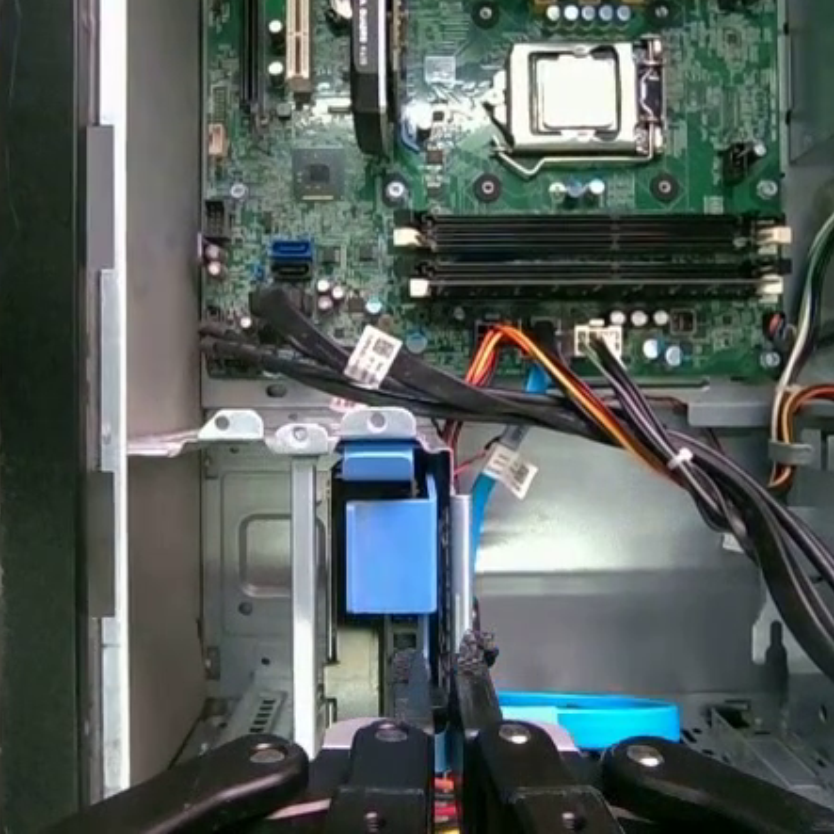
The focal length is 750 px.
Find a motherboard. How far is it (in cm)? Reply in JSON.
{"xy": [475, 128], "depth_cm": 31.3}
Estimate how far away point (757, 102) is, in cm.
31.4
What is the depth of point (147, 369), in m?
0.236
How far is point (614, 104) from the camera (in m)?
0.309
